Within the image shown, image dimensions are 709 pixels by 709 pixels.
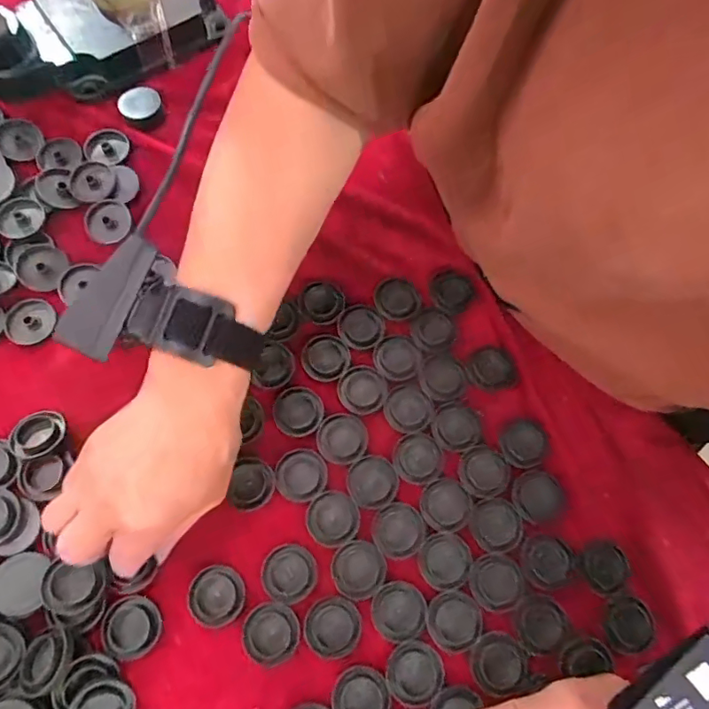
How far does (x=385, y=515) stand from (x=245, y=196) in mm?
209

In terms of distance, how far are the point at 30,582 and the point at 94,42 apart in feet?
1.305

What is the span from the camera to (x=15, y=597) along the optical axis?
0.289 metres

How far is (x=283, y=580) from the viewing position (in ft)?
1.009

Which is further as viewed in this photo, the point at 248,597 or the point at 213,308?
the point at 248,597

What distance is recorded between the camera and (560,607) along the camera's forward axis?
1.014ft

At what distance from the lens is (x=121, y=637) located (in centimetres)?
29.5

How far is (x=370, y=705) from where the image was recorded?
29.1 cm

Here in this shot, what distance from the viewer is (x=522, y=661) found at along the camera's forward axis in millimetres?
300

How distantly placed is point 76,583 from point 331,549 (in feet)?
0.481

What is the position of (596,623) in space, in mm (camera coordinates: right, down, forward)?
(144, 161, 304)

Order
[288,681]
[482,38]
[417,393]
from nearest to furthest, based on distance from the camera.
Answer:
[482,38], [288,681], [417,393]

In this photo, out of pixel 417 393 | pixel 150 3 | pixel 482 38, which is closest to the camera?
pixel 482 38

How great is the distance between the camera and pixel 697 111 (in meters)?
0.168

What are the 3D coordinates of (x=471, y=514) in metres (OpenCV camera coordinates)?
(0.075, 0.102, 0.324)

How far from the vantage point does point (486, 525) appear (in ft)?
1.056

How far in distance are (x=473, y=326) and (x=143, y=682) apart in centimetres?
30.1

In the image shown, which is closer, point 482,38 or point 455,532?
point 482,38

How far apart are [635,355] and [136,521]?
26.4 cm

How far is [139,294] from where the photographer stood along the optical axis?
27.0 cm

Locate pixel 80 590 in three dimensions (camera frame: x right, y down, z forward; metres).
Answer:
(-0.156, 0.135, 0.290)

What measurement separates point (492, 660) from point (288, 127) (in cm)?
32.4

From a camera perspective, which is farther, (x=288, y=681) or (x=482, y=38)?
(x=288, y=681)
